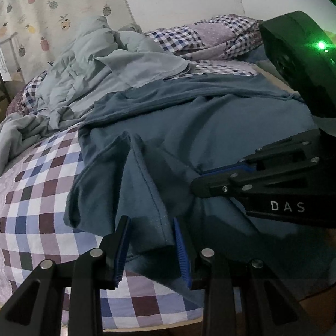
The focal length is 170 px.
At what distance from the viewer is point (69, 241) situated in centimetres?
14.0

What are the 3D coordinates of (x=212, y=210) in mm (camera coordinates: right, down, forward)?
(40, 37, 141)

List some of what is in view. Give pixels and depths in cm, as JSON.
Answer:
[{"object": "checked bedsheet", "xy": [31, 196], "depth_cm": 16.6}, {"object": "dark blue T-shirt", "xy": [208, 130], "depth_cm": 19.6}]

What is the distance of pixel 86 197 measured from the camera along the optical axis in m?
0.127

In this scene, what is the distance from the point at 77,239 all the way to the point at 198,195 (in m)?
0.129

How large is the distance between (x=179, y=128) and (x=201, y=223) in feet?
0.358

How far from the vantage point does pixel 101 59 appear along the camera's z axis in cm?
44.2

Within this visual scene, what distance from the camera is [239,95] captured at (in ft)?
0.912

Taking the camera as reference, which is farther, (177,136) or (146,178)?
(177,136)

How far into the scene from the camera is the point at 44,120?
35.3 centimetres

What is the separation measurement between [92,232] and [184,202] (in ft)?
0.277

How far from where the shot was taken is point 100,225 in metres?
0.124

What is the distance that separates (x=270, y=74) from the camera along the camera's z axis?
445 millimetres

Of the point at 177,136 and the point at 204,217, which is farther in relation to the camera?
the point at 177,136

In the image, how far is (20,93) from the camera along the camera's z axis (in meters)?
0.683

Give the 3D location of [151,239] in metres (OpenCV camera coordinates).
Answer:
(-0.011, 0.050, 0.109)

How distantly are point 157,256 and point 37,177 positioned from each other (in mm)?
204

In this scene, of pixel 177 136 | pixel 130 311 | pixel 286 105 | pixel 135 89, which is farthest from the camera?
pixel 135 89
